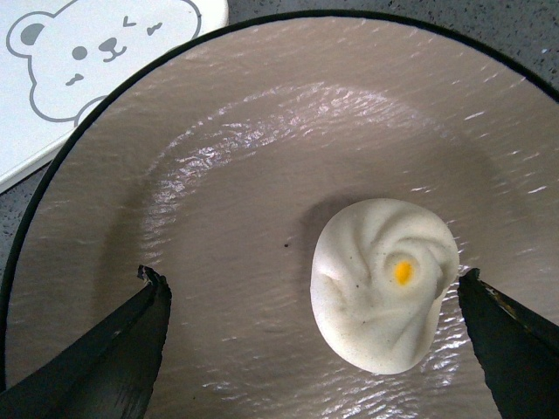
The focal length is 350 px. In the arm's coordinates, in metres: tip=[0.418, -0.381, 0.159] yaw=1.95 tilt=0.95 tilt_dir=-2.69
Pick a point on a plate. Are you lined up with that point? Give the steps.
Plate: pixel (212, 169)
Where the gripper would land, going straight down: (309, 296)
Error right in the picture ≈ -0.040 m
Error up in the picture ≈ 0.055 m
Picture right, in the arm's axes = (cos(yaw), sin(yaw)) = (cos(1.95), sin(1.95)) = (-0.370, 0.929)
Picture up, in the arm's axes = (-sin(yaw), cos(yaw)) = (-0.929, -0.370)
Move = error right * picture right + error up * picture up = -0.040 * (-0.370, 0.929) + 0.055 * (-0.929, -0.370) = (-0.036, -0.058) m
Target = tip + move = (0.418, -0.381) + (-0.036, -0.058) = (0.382, -0.439) m
Distance to move = sqrt((-0.036)^2 + (-0.058)^2) = 0.068 m
Lined up (within 0.02 m)? 0.068 >= 0.02, so no
